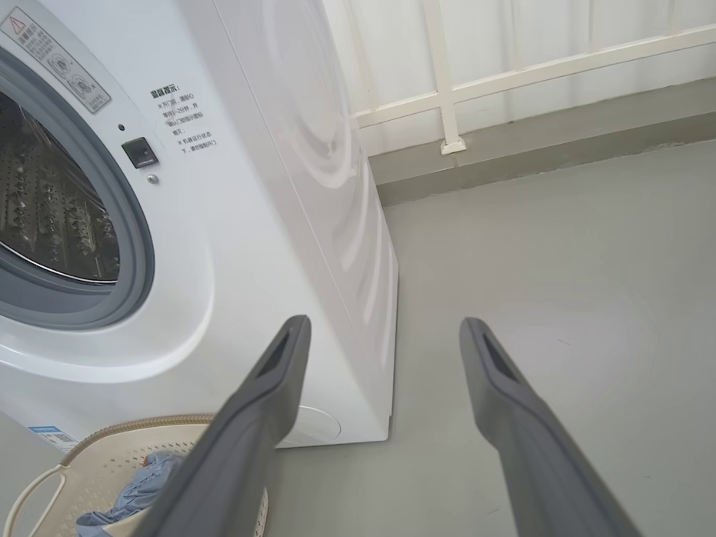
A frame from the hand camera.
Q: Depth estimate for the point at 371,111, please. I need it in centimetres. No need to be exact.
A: ~103 cm
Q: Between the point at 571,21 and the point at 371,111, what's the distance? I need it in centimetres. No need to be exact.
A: ~53 cm
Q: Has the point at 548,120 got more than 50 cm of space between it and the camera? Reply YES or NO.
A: YES
